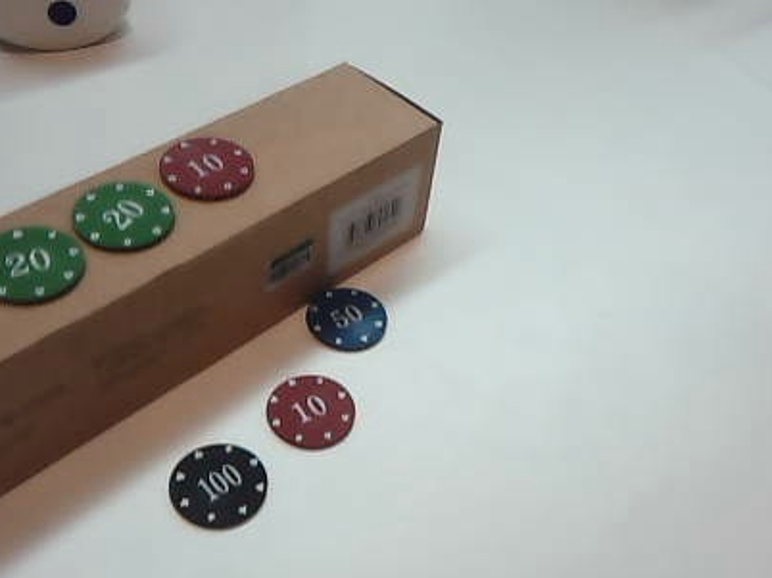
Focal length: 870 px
Does a 3 in opening suffice to grasp the blue chip @ [346, 319] across its width? Yes or no?
yes

Which is the more distant of the black chip @ [217, 484] and the blue chip @ [346, 319]?
the blue chip

